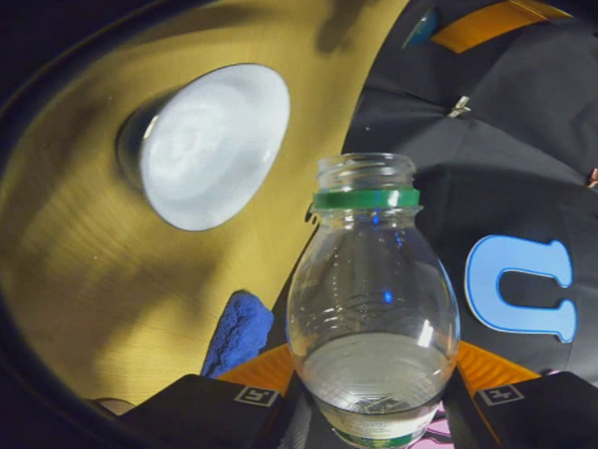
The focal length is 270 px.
depth to the bottle located at 372,299: 7.7 centimeters
the point at 364,415 observed depth: 7.4 centimeters
camera range to the point at 427,400: 7.2 centimeters
the point at 294,397 → the bottle located at 372,299 length: 5.4 centimeters
lens-to-point at 389,352 distance: 7.3 centimeters
